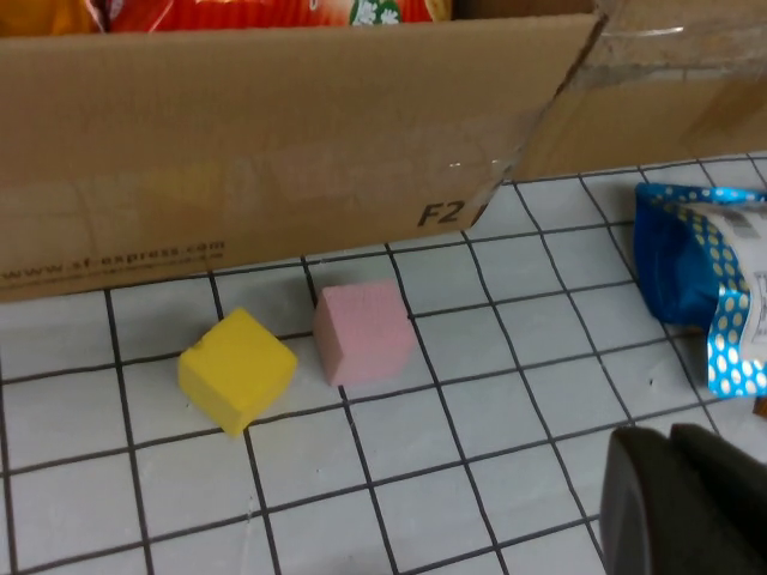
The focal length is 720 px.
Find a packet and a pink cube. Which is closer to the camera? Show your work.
Packet: pixel (699, 236), depth ~ 40.0 cm
Pink cube: pixel (363, 330), depth ~ 32.7 cm
Depths: 32.7 < 40.0
Answer: pink cube
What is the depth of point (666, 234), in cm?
41.7
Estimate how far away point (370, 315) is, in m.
0.332
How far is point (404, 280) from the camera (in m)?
0.389
